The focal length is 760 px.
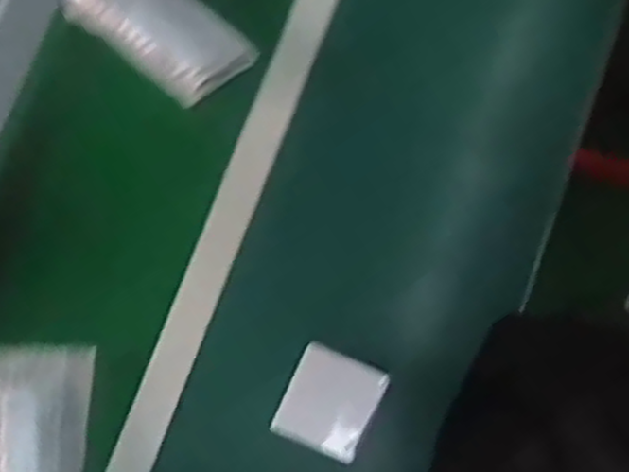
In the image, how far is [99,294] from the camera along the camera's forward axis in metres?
0.787

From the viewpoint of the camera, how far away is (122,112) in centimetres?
79.6

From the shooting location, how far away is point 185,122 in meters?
0.811

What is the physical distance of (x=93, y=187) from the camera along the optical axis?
2.585 ft

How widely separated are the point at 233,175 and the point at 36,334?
24.6 cm

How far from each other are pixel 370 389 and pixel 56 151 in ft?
1.333

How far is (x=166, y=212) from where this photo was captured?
2.654 feet

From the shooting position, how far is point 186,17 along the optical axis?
2.651 ft

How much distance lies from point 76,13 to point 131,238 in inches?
9.18

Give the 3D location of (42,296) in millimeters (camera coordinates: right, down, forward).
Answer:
(-265, 60, 766)

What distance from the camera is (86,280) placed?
0.783m

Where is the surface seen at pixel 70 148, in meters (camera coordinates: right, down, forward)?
(-0.241, -0.086, 0.780)

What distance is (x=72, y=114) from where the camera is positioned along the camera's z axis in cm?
78.2

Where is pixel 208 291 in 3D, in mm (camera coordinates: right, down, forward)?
(-108, 58, 791)

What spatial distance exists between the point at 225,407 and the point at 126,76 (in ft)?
1.164

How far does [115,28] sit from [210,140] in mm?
145

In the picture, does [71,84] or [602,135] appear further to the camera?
[602,135]

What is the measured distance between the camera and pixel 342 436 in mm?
586

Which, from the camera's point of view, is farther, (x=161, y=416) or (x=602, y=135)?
(x=602, y=135)

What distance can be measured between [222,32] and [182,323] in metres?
0.308

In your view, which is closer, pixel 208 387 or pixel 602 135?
pixel 208 387
